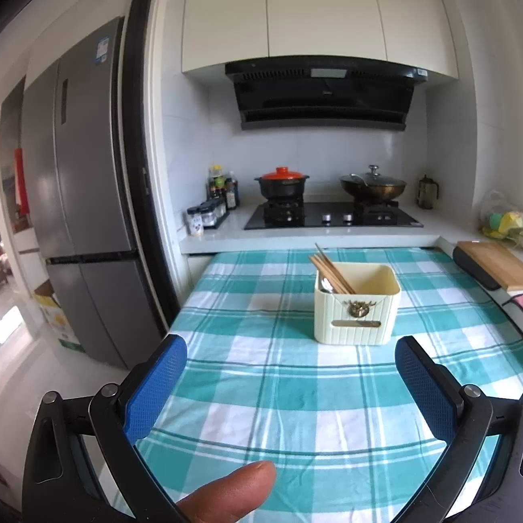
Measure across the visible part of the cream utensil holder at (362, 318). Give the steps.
Physical span ≈ 15.7 cm
Edge pixels: (314, 303), (398, 303)
Apparent span = 398 - 314 = 84 px
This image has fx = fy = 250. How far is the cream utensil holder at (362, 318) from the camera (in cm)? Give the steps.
Depth = focal length · physical span / apparent span = 250 · 15.7 / 84 = 46.7 cm
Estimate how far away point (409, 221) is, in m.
1.013
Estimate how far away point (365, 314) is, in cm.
43.9
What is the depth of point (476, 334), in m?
0.448
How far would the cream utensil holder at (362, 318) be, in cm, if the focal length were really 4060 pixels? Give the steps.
Depth = focal length · physical span / apparent span = 4060 · 15.7 / 84 = 758.8 cm
